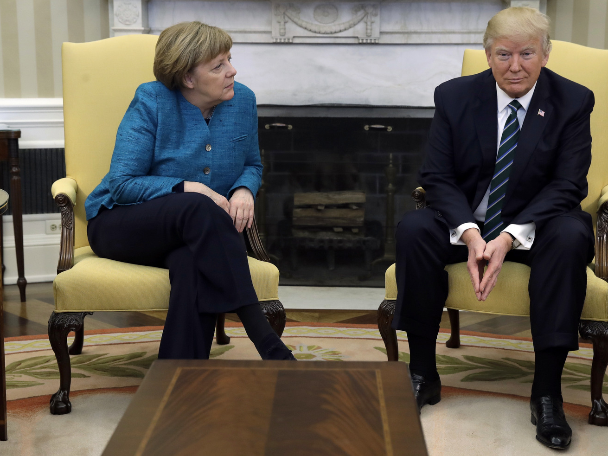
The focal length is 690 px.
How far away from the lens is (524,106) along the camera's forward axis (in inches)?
79.3

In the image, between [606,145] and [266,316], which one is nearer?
[266,316]

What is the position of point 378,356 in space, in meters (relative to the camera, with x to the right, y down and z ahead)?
(0.26, 0.46, 2.43)

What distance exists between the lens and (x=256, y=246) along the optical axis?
2.11 meters

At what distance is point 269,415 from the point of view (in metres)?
1.09

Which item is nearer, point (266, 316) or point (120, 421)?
point (120, 421)

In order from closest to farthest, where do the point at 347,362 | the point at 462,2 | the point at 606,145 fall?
the point at 347,362, the point at 606,145, the point at 462,2

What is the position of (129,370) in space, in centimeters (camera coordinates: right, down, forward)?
(-58, 47, 229)

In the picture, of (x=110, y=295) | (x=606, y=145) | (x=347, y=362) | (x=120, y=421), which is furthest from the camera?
(x=606, y=145)

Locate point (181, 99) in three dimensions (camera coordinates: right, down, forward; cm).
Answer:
(-37, -39, 208)

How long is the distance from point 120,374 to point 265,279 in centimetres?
67

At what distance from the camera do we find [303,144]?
3400mm

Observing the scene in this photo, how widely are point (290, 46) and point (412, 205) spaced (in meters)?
1.02

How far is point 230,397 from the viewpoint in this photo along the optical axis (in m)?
1.15

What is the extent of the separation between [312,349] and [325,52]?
5.46 ft

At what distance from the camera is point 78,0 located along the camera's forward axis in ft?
11.4

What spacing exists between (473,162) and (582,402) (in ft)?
2.59

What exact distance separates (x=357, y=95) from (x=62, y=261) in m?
1.94

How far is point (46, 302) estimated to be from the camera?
3.17 metres

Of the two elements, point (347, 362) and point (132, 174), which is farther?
point (132, 174)

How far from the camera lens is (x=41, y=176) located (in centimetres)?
350

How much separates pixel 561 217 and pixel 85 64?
62.2 inches

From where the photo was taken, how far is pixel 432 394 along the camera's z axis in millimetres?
1995
